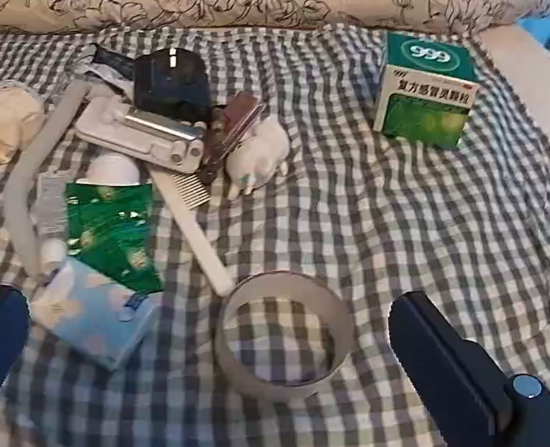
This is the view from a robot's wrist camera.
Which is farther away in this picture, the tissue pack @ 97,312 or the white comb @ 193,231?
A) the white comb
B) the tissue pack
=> A
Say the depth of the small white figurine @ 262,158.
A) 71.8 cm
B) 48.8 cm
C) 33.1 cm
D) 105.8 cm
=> C
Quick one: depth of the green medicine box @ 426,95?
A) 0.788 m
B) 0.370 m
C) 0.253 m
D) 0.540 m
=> B
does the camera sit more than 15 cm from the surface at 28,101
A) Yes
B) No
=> A
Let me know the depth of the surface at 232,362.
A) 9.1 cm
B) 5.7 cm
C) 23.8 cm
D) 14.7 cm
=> C
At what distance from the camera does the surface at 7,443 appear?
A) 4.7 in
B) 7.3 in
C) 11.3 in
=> B
